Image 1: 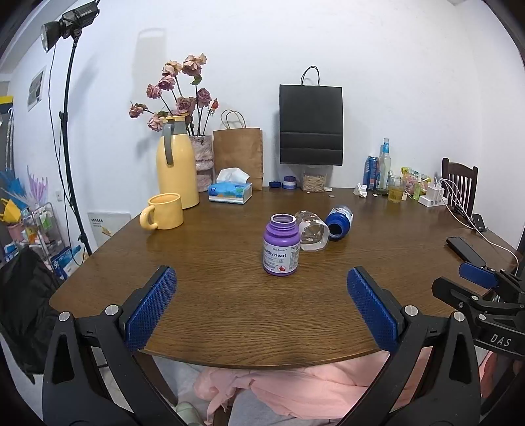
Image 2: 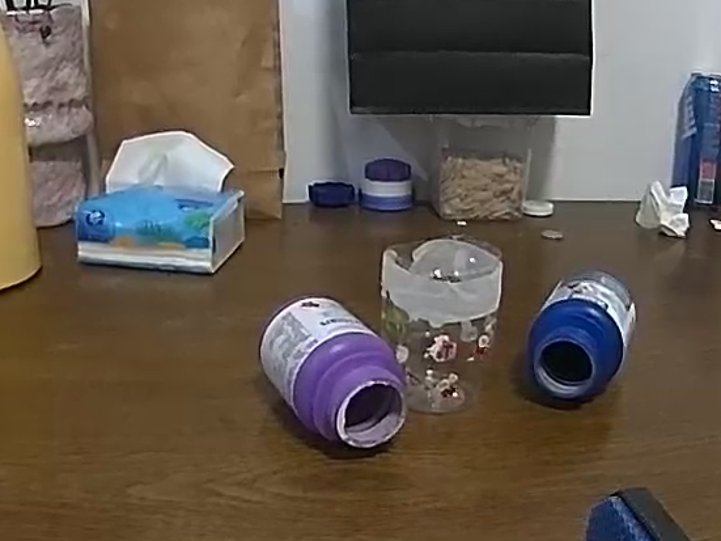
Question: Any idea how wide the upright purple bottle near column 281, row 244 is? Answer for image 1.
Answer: 6.0 cm

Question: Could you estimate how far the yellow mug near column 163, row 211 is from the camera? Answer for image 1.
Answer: 48.1 cm

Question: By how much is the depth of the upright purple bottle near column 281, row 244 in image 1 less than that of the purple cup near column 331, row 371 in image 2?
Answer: 9.9 cm

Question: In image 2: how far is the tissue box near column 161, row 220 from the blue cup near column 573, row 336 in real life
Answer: 37.9 cm

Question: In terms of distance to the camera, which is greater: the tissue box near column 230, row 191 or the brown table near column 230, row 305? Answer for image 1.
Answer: the tissue box

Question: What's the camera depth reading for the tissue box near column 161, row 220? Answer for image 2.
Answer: 70.6 cm

